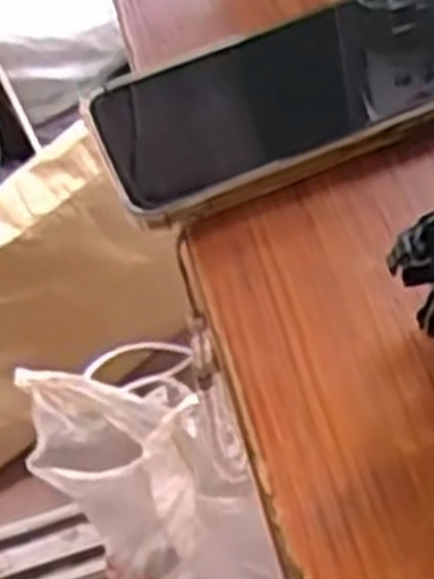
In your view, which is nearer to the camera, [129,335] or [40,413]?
[40,413]

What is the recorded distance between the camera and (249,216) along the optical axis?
41.0 centimetres

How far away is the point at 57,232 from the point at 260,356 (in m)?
0.602

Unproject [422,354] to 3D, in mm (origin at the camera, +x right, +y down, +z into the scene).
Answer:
(69, 22, 364)

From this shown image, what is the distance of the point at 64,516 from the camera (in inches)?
39.40

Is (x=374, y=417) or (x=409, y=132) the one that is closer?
(x=374, y=417)

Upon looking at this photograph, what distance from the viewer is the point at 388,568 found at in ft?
1.034

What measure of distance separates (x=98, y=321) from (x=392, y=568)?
0.687m

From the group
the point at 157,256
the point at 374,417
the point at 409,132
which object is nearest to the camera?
the point at 374,417

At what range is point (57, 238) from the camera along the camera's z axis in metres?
0.948

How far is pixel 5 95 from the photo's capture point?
1261 mm

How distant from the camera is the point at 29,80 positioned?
1263 mm

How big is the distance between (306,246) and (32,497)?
69.9 cm

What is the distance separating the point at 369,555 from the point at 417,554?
0.53 inches

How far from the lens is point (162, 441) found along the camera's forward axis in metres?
0.719

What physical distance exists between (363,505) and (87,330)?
26.63 inches

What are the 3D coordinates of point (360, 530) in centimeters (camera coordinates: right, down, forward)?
(4.2, 6.9, 32.4)

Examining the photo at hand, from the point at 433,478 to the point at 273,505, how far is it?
48 mm

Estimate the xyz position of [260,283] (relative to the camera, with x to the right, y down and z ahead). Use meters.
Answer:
(0.015, -0.002, 0.387)

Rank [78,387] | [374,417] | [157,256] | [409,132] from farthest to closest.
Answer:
[157,256] > [78,387] > [409,132] > [374,417]

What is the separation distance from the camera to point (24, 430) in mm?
1001

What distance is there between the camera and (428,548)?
0.316m

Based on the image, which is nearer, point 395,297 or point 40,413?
point 395,297
